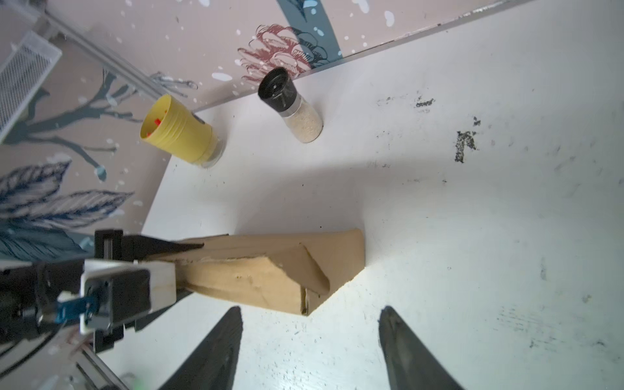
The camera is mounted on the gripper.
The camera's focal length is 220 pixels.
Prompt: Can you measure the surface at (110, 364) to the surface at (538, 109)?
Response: approx. 94.2 centimeters

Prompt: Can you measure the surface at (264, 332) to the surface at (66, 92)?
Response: approx. 77.7 centimeters

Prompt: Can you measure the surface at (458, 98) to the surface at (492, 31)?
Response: approx. 11.9 centimeters

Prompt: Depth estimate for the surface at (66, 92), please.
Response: approx. 58.6 centimeters

